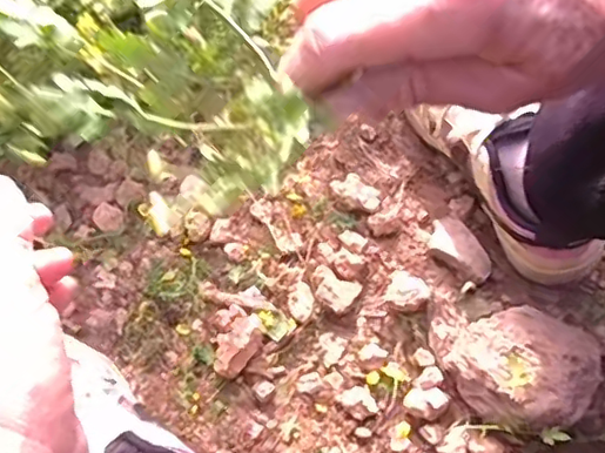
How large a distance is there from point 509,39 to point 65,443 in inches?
6.89

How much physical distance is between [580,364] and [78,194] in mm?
448

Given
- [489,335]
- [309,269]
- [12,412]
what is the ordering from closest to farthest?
[12,412] < [489,335] < [309,269]

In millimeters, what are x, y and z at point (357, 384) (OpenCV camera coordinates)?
(45, 130, 565)

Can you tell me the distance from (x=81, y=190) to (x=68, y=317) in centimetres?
12.1

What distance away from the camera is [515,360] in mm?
525

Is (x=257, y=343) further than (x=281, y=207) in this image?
No

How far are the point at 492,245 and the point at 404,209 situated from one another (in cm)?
8.1

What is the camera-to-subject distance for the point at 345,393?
563mm

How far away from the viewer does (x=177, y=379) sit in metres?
0.57

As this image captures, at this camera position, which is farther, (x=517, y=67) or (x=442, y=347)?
(x=442, y=347)

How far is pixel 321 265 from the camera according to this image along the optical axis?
1.961ft

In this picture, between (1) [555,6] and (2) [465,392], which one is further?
(2) [465,392]

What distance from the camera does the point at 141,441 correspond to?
455 mm

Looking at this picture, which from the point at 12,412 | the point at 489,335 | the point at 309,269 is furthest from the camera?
the point at 309,269

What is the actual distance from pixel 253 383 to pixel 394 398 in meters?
0.12

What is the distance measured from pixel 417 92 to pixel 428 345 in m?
0.39

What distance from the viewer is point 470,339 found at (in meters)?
0.54

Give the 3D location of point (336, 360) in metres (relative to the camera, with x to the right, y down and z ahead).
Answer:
(0.028, 0.112, 0.572)

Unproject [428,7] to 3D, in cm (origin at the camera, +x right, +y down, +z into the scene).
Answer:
(3.3, -5.8, 18.4)

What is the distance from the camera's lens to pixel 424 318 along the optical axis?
0.58 meters

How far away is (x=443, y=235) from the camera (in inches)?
23.50

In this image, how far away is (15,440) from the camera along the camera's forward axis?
7.40 inches
